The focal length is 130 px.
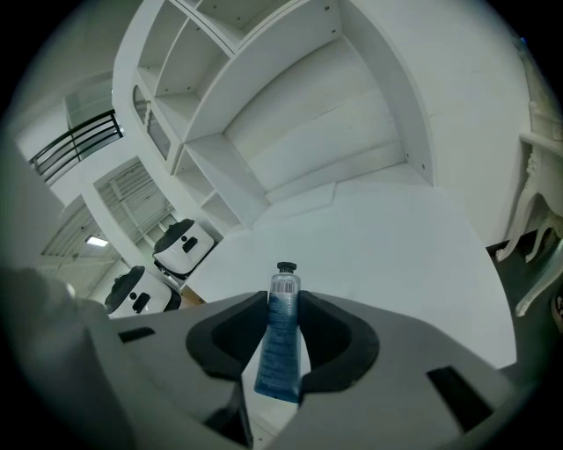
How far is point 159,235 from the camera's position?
13.179 feet

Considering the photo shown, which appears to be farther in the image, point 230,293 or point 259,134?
point 259,134

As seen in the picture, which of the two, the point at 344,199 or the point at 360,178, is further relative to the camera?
the point at 360,178

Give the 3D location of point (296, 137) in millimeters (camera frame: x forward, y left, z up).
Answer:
(500, -59, 372)

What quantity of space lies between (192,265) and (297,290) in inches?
51.19

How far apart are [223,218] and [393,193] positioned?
84.6 centimetres

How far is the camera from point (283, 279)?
11.2 centimetres

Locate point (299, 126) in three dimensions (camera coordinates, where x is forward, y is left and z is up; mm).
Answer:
(464, -68, 404)

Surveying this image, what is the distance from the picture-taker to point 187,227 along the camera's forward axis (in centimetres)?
112.4

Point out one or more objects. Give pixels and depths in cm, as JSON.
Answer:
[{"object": "blue makeup tube", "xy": [281, 347], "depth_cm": 8.9}]

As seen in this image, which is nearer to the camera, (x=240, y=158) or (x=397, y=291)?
(x=397, y=291)

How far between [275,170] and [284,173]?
0.163 ft

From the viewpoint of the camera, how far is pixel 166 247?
0.939 m

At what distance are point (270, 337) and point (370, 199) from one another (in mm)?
381

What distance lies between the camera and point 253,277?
0.338 metres

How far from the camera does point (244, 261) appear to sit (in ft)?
1.428

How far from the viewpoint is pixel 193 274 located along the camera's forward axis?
0.617m

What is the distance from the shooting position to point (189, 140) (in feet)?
1.460
